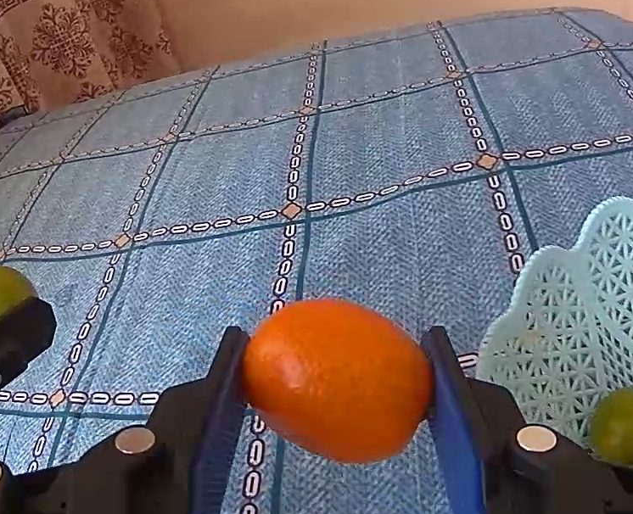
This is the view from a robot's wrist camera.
Say whether the surface at (x=247, y=51) is located less than 80 centimeters from the camera that shot this. (yes/no) no
camera-to-surface at (x=213, y=60) minus camera-to-surface at (x=298, y=511)? 98.8 centimeters
Who's farther from the camera here, the surface at (x=602, y=373) or the surface at (x=58, y=125)? the surface at (x=58, y=125)
How do the surface at (x=583, y=410) and the surface at (x=317, y=274) compare, which is closer to the camera? the surface at (x=583, y=410)
Estimate the true distance between the surface at (x=298, y=511) and the surface at (x=317, y=274). 13.0 centimeters
